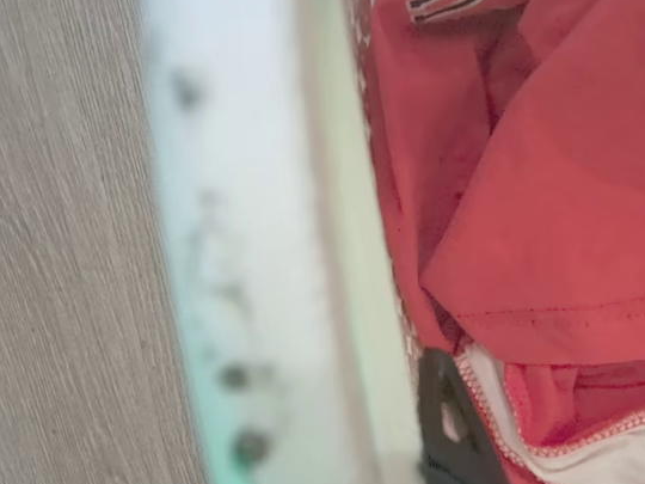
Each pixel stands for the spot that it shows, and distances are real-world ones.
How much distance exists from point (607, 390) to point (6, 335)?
0.389m

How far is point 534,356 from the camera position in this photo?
0.451 feet

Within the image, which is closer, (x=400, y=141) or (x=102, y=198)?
(x=400, y=141)

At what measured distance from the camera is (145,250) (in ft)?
1.318

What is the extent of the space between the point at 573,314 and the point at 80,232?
34.6cm

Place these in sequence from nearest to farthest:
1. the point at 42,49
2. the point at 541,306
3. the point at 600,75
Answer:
the point at 600,75 → the point at 541,306 → the point at 42,49

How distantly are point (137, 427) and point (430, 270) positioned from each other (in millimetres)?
338

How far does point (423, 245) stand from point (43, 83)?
0.328m

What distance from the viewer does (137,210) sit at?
0.399m

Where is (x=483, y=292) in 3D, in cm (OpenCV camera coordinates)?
(3.9, 1.2, 13.6)

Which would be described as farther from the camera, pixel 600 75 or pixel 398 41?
pixel 398 41

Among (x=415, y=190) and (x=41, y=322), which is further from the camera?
(x=41, y=322)

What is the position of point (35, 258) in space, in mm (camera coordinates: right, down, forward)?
(-182, 12, 405)

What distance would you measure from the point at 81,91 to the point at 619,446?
367 millimetres

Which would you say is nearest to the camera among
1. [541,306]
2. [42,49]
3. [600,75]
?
[600,75]

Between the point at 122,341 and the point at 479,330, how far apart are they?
0.321 meters

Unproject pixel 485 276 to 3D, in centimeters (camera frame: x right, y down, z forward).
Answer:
(3.9, 0.8, 13.4)

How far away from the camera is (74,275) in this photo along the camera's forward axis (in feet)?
1.331

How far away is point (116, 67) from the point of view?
1.276 ft

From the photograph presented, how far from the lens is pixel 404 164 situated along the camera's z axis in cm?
14.3

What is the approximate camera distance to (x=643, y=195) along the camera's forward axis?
0.383 feet

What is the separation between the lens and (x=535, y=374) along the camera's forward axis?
143 mm

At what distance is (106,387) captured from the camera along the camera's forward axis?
413 millimetres
